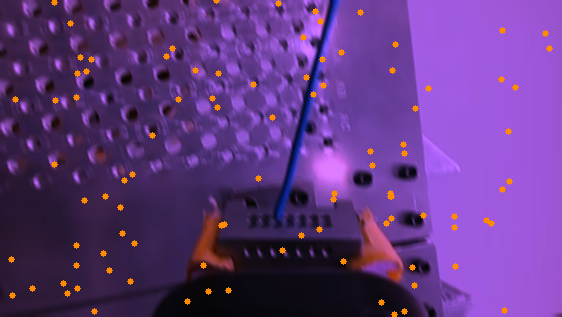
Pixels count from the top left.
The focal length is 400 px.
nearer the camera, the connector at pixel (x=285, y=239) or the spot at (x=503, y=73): The connector at pixel (x=285, y=239).
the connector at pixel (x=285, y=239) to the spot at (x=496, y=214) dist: 9 in.
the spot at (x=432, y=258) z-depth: 10 in.
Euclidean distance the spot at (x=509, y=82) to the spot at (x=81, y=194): 11 in.
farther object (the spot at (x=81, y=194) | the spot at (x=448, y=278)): The spot at (x=448, y=278).
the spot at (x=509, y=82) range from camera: 11 in.
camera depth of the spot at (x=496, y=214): 11 in.
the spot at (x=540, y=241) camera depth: 12 in.
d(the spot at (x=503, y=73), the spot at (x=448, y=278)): 6 in.
